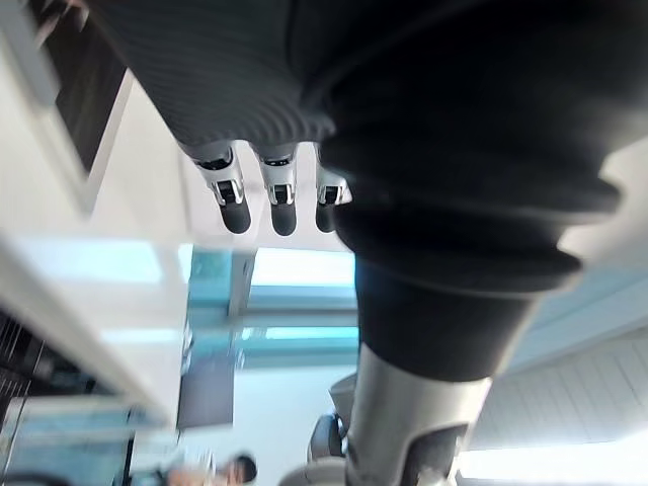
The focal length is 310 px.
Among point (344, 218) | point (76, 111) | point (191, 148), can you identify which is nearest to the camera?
point (344, 218)

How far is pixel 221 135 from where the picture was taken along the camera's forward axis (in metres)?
0.099

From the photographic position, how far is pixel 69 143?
10.98 inches

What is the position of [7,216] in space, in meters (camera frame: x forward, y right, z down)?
(0.206, -0.223, -0.024)

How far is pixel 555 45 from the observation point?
45 millimetres

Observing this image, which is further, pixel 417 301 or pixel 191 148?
pixel 191 148

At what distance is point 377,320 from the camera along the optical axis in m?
0.079

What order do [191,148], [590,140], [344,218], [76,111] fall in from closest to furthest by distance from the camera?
[590,140], [344,218], [191,148], [76,111]

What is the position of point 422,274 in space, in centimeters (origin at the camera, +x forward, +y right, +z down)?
(6.5, 1.9, 0.5)

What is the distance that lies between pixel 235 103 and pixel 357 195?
4.4cm

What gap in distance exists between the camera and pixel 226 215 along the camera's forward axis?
18.5cm

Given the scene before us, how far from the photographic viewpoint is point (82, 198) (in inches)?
12.28

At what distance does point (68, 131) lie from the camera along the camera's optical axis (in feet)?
0.904

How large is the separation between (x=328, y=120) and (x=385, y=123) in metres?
0.027

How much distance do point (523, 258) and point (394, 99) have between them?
0.040m

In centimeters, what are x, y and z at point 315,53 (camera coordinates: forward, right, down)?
(6.4, -0.4, -4.1)

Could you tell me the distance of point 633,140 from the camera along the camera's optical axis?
0.212ft

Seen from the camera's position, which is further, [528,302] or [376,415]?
[376,415]

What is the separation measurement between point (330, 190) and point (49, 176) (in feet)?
0.792

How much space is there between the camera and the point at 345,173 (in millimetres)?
69

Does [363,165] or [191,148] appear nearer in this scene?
[363,165]

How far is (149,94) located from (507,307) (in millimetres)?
102

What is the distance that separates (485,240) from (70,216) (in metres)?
0.366
